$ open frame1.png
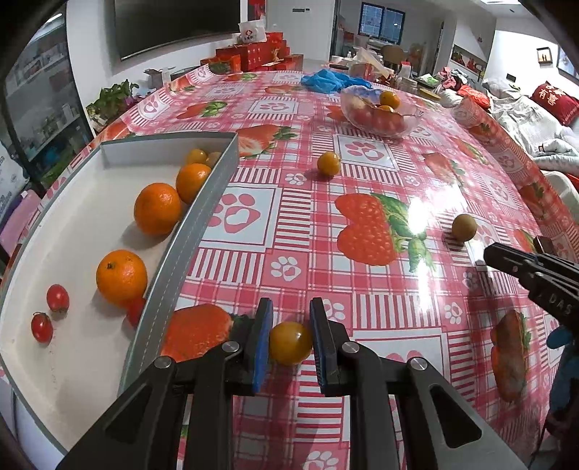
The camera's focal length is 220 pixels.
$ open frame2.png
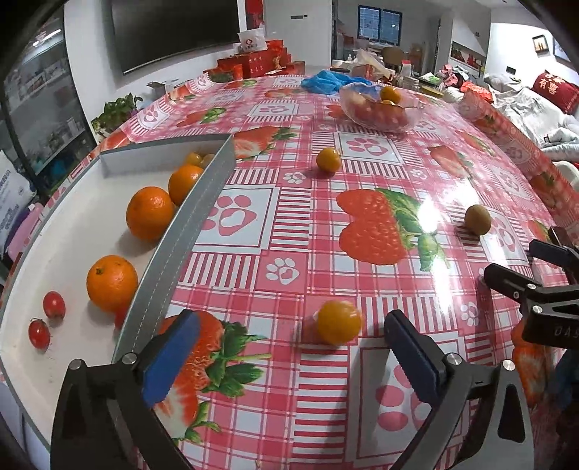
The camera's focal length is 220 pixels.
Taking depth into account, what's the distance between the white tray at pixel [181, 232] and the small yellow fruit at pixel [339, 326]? That's roughly 0.106 m.
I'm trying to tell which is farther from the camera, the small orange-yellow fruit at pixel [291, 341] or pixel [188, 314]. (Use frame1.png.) The more distant is pixel [188, 314].
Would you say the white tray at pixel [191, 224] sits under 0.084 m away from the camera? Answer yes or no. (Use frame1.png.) No
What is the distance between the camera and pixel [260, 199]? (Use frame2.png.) 0.178 m from the camera.
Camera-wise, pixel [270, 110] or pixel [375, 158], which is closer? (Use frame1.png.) Pretty sure it's pixel [375, 158].
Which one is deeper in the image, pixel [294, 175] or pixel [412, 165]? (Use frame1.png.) Pixel [412, 165] is further away.
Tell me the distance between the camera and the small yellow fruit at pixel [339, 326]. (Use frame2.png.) Roughly 0.099 m.
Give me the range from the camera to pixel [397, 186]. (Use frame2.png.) The camera is 0.186 m from pixel [397, 186].
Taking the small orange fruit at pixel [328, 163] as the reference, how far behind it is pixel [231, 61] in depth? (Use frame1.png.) Roughly 1.157 m.
